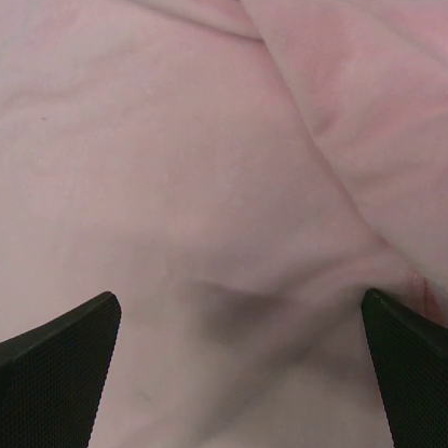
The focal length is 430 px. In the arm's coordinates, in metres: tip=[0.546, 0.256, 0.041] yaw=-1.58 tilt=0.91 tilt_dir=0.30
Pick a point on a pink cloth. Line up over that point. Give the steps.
Pink cloth: at (313, 146)
Going straight down, the gripper lands at: (257, 294)
Gap right in the image ≈ 0.023 m
Gap up in the image ≈ 0.055 m
Image right, in the arm's axes = (cos(yaw), sin(yaw)) = (cos(-1.58), sin(-1.58)) = (-0.009, -1.000)
Image up, in the arm's axes = (-sin(yaw), cos(yaw)) = (1.000, -0.009)
Move = gap right × image right + gap up × image up = 0.023 × (-0.009, -1.000) + 0.055 × (1.000, -0.009) = (0.055, -0.023) m
New position = tip + move = (0.546, 0.256) + (0.055, -0.023) = (0.601, 0.233) m
Length of the move = √(0.055² + (-0.023)²) = 0.060 m
Lined up before moving (within 0.02 m)? 0.060 ≥ 0.02, so no
